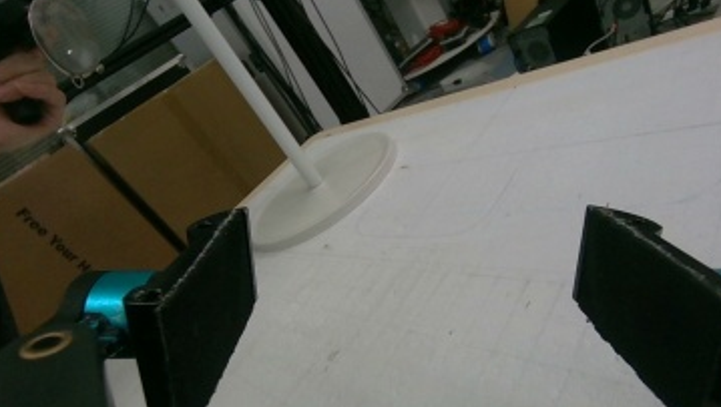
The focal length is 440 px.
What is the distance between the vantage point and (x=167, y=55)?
2322mm

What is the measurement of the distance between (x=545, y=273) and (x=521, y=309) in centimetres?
2.6

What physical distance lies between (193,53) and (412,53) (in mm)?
1463

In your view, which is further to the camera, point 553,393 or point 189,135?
point 189,135

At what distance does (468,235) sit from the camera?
0.985ft

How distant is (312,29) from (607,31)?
41.32 inches

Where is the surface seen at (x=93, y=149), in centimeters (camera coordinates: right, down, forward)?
(-104.3, -21.1, 172.5)

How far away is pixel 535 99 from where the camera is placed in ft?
1.351

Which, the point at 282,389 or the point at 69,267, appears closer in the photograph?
the point at 282,389

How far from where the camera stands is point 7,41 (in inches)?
15.79

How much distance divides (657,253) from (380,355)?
8.08 inches

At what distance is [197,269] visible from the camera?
0.247ft

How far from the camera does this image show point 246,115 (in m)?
2.032

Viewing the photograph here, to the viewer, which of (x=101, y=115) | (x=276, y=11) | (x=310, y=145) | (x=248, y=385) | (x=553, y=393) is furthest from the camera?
(x=101, y=115)

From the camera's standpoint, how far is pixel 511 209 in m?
0.299

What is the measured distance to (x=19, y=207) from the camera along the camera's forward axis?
159.9cm

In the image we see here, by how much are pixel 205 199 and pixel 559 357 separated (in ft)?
6.292

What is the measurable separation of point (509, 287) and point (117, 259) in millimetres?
1869

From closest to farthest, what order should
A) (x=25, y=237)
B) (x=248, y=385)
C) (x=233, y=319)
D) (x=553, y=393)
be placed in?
(x=233, y=319)
(x=553, y=393)
(x=248, y=385)
(x=25, y=237)

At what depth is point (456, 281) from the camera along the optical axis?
0.270m

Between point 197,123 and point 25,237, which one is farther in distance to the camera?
point 197,123

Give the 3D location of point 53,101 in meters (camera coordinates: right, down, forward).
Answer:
(-0.297, -0.099, 0.428)

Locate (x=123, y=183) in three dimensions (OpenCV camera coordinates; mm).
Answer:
(-955, -80, 1777)
